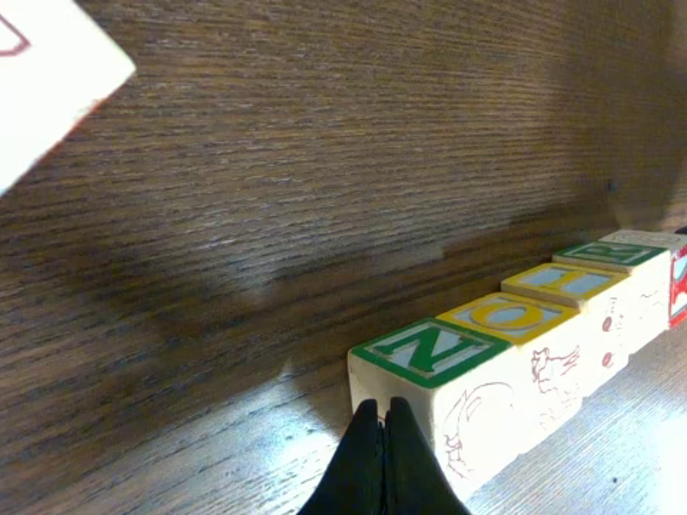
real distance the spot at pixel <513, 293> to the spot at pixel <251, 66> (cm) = 10.1
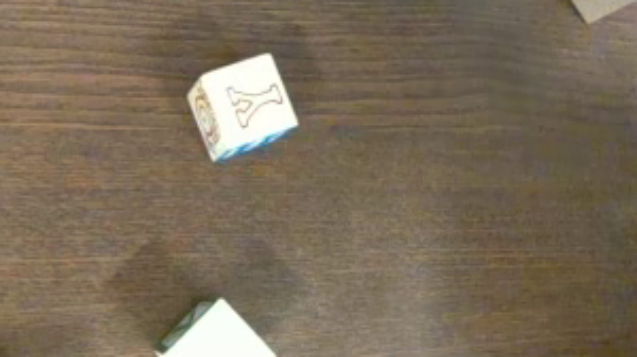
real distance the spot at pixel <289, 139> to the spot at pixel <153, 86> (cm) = 6.2
